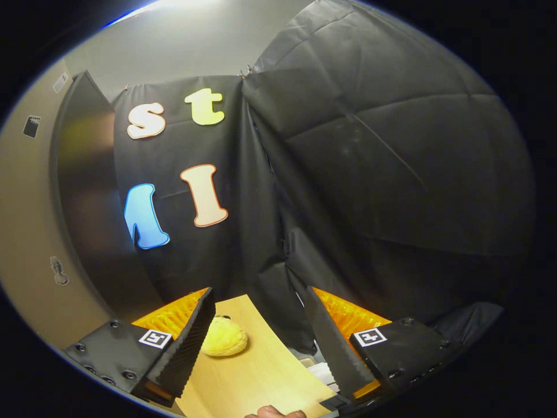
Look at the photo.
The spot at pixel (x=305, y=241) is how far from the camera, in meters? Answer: About 0.89 m
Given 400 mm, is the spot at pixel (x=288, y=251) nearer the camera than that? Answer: Nope
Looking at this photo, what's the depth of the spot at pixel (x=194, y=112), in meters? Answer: About 0.77 m
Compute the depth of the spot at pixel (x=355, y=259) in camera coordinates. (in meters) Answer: About 0.59 m
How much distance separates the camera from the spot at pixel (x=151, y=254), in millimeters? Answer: About 667 mm
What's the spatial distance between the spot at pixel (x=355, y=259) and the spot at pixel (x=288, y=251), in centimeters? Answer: About 43 cm
